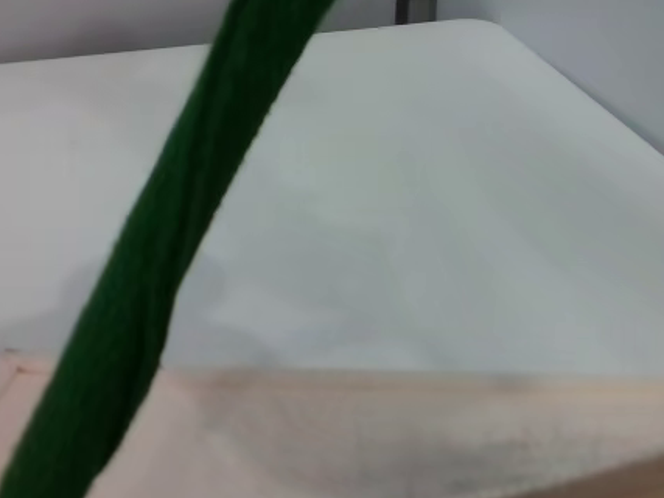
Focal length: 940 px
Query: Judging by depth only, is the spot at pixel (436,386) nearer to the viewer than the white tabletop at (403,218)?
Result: Yes.
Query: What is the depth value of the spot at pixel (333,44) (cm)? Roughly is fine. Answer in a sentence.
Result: Judging by eye, the spot at pixel (333,44) is 82 cm from the camera.
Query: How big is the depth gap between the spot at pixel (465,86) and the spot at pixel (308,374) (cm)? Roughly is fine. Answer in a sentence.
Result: The range offset of the spot at pixel (465,86) beyond the spot at pixel (308,374) is 29 cm.
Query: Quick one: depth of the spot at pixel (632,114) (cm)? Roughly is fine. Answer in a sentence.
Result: The distance from the camera to the spot at pixel (632,114) is 69 cm.
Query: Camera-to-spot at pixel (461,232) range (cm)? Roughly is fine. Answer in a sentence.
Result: The distance from the camera to the spot at pixel (461,232) comes out to 57 cm.
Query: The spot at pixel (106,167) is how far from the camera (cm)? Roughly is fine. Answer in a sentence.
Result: The spot at pixel (106,167) lies at roughly 63 cm from the camera.
